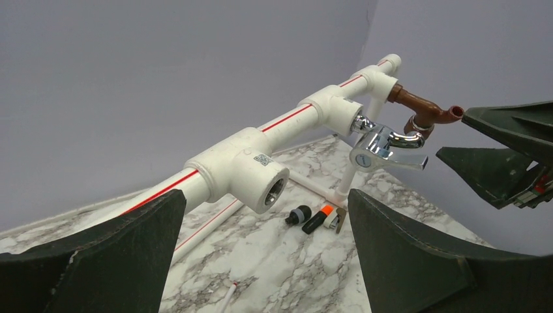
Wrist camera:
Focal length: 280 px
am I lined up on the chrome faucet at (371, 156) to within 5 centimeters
no
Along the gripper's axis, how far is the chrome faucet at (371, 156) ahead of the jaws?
0.09 meters
